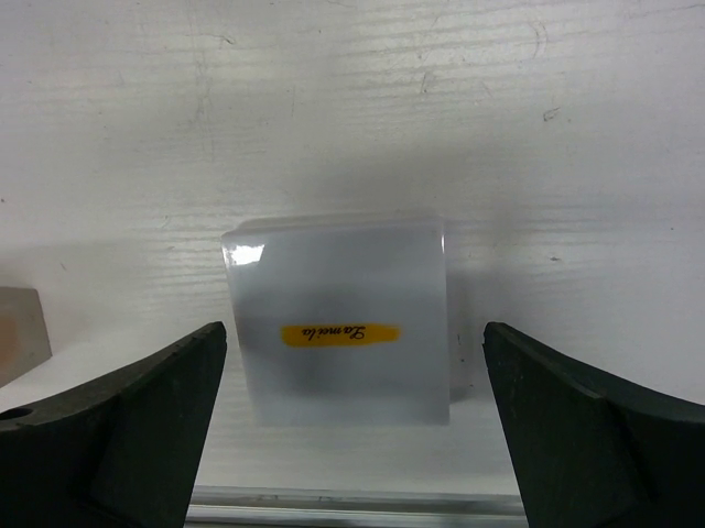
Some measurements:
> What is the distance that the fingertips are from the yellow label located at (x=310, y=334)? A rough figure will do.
15 millimetres
